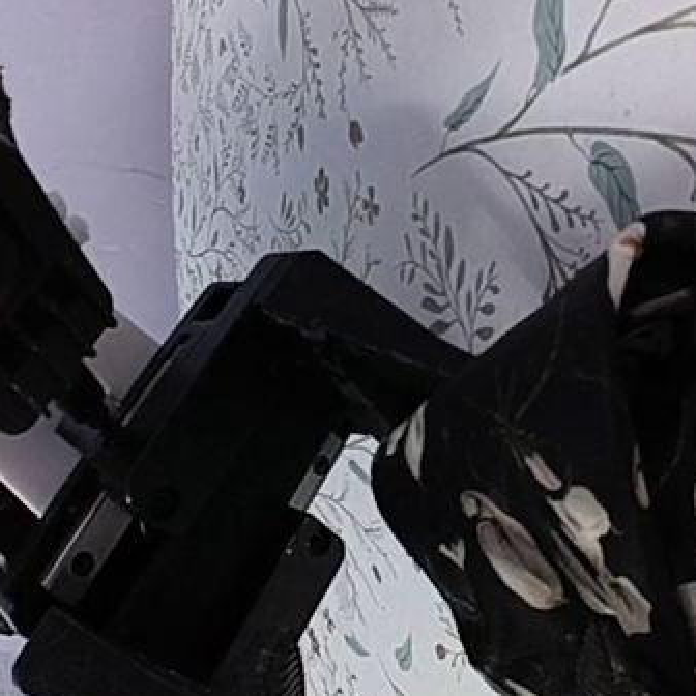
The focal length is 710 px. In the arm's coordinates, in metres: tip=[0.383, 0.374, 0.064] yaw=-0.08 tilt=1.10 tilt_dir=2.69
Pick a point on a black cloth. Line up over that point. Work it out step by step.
Black cloth: at (661, 506)
Going straight down, the gripper lands at: (490, 634)
Offset right in the image ≈ 0.022 m
Offset up in the image ≈ 0.027 m
Image right, in the arm's axes = (cos(yaw), sin(yaw)) = (cos(-0.08), sin(-0.08)) = (0.997, -0.080)
Image up, in the arm's axes = (-sin(yaw), cos(yaw)) = (0.080, 0.997)
Move = offset right × image right + offset up × image up = 0.022 × (0.997, -0.080) + 0.027 × (0.080, 0.997) = (0.024, 0.025) m
Goal = tip + move = (0.383, 0.374) + (0.024, 0.025) = (0.407, 0.399) m
Length of the move = √(0.024² + 0.025²) = 0.035 m
Already lined up (within 0.02 m)? 0.035 ≥ 0.02, so no
